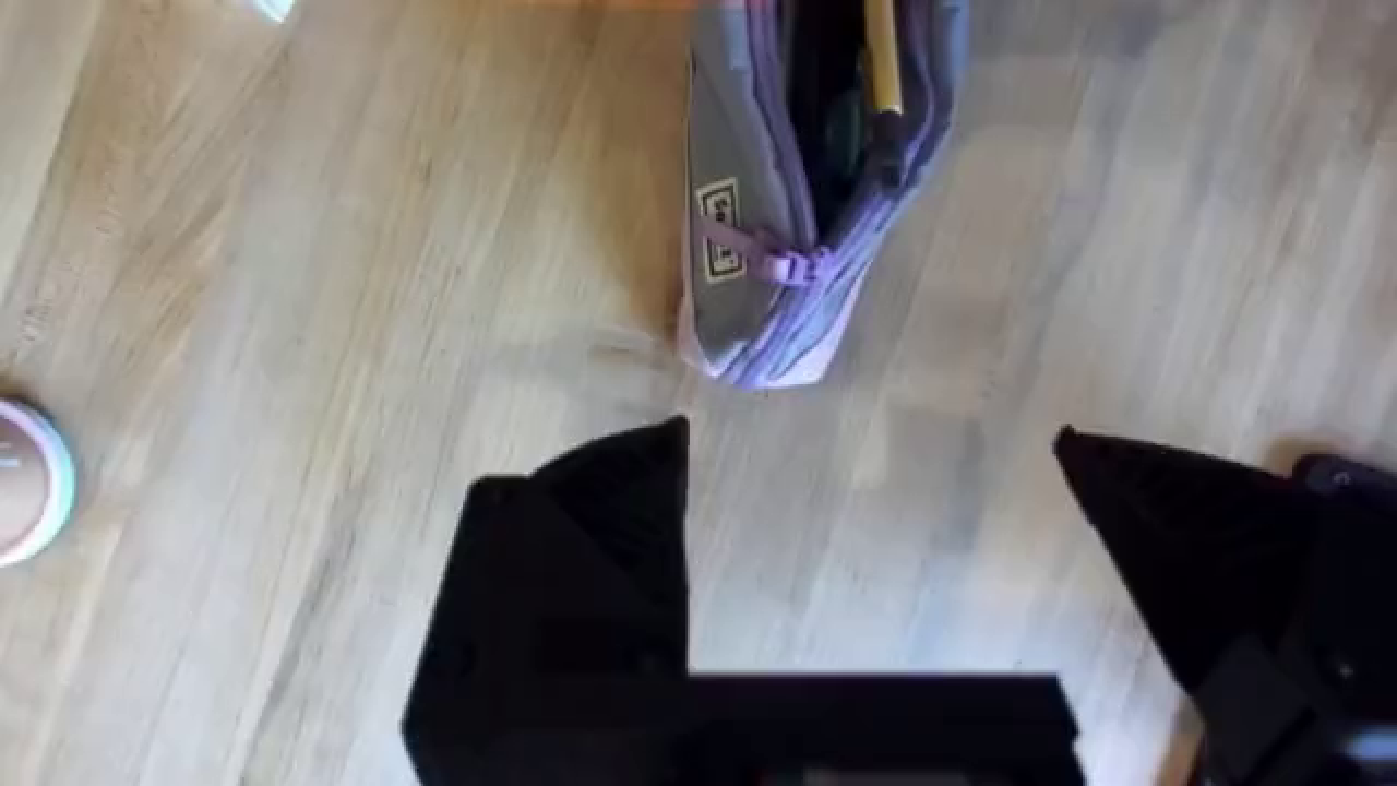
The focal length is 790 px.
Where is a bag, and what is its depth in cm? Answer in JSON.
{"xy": [802, 188], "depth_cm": 29.1}
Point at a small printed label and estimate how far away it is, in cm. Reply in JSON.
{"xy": [725, 265], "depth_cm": 32.5}
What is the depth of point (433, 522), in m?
0.385
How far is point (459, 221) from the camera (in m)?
0.384
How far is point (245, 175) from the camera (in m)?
0.386
